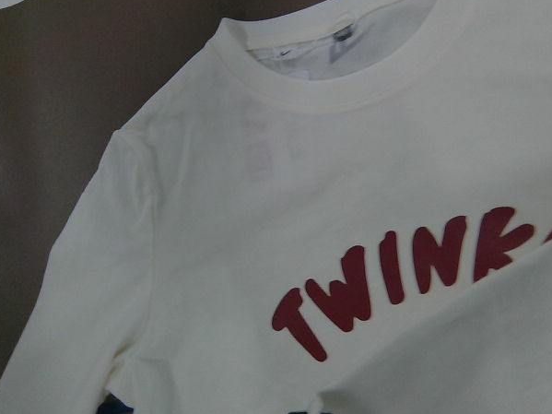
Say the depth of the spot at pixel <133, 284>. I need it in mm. Roughly 342 mm.
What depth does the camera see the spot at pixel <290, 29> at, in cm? About 33.1 cm.
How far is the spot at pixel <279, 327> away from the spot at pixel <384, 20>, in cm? approx 23.1 cm
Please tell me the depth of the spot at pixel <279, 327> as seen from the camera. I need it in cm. Close to 29.6 cm.
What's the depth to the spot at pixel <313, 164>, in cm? Approximately 30.8 cm.
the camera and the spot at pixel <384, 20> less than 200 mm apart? no
